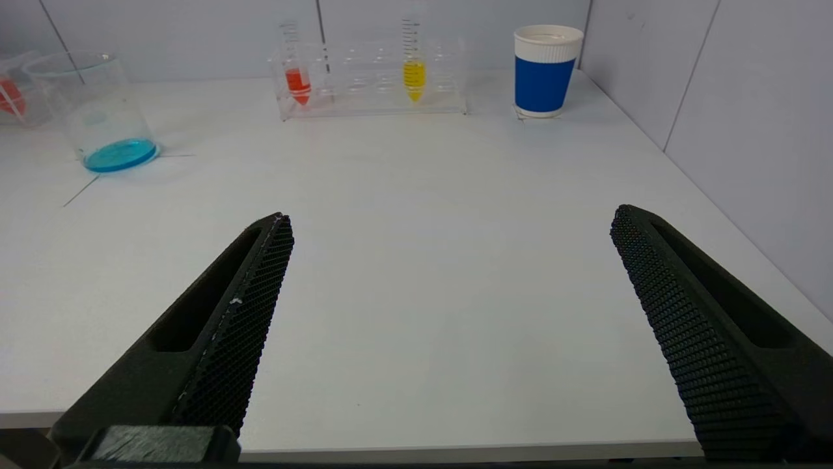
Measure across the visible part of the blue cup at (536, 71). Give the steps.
True size ~ 6.2 cm
Endpoints: (515, 71), (571, 71)
Size in pixels = 571 - 515 = 56 px
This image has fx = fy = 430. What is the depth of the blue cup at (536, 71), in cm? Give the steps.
Distance = focal length * true size / size in pixels = 430 * 6.2 / 56 = 47.6 cm
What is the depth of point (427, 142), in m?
0.470
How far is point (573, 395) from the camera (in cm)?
22.4
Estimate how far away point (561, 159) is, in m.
0.432
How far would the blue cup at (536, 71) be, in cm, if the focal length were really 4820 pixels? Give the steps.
Distance = focal length * true size / size in pixels = 4820 * 6.2 / 56 = 533.6 cm
